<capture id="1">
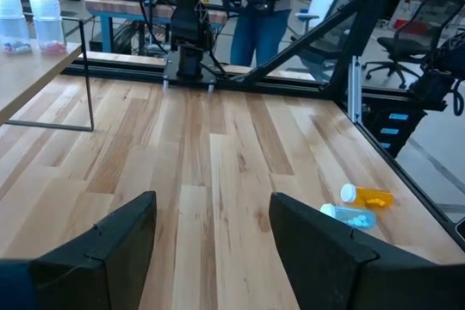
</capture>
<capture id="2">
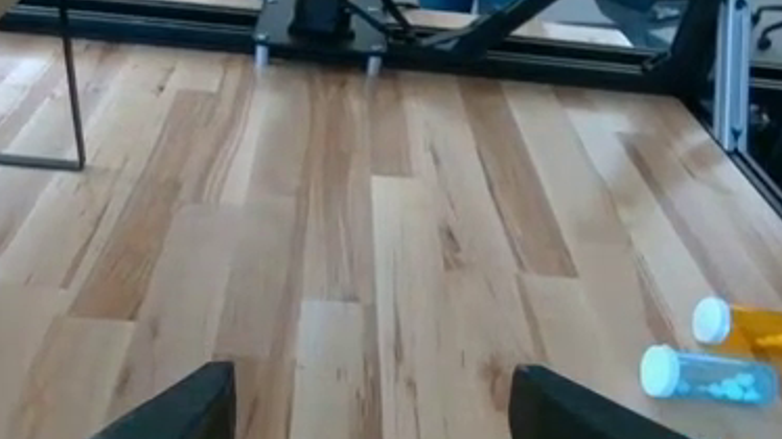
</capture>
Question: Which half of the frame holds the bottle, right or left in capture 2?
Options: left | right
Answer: right

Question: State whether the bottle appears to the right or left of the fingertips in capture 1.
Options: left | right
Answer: right

